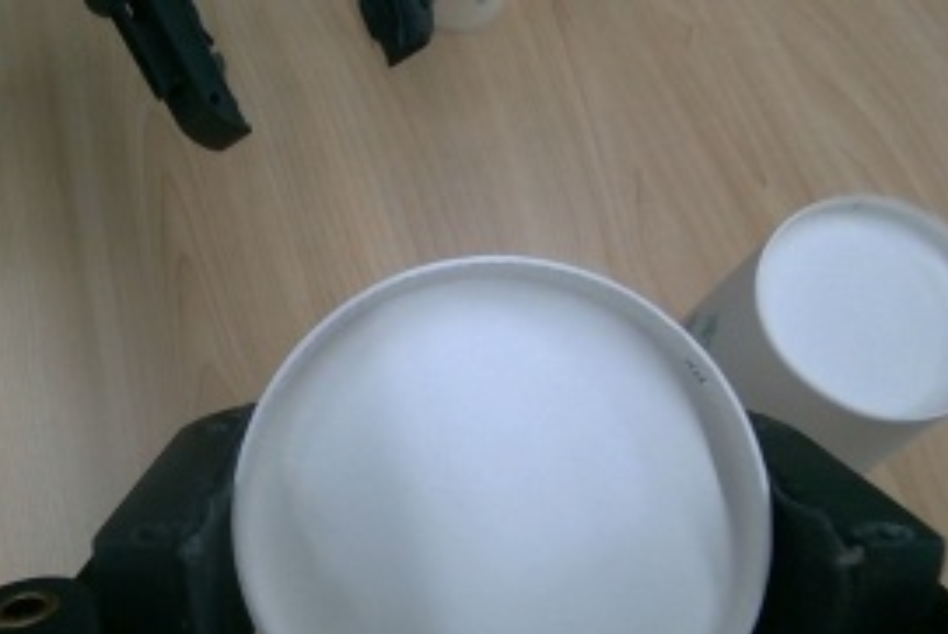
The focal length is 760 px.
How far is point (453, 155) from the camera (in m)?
0.382
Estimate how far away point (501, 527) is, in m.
0.080
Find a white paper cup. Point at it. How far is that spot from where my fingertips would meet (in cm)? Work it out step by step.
Where the fingertips would meet: pixel (478, 464), depth ≈ 11.2 cm
White paper cup: pixel (848, 327), depth ≈ 16.2 cm
Forward = object depth - fingertip depth = 16.2 - 11.2 = 5.0 cm
Right of the fingertips ≈ 8.3 cm
Down from the fingertips ≈ -2.6 cm
Straight-line distance = sqrt(forward^2 + right^2 + down^2) = sqrt(5.0^2 + 8.3^2 + (-2.6)^2) = 10.0 cm
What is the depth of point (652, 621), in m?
0.078
